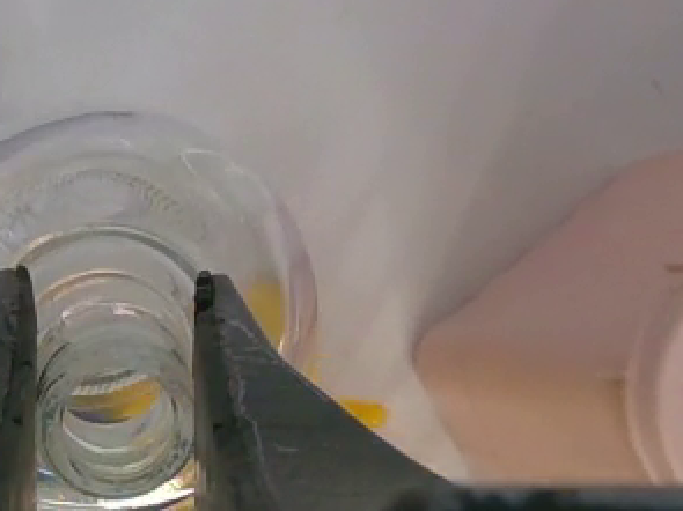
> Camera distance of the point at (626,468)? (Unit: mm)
337
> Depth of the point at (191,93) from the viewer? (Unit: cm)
37.6
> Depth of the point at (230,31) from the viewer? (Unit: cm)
38.6
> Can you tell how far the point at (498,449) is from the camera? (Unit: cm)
40.9
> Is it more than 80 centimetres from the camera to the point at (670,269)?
No.
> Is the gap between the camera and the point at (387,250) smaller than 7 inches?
No.
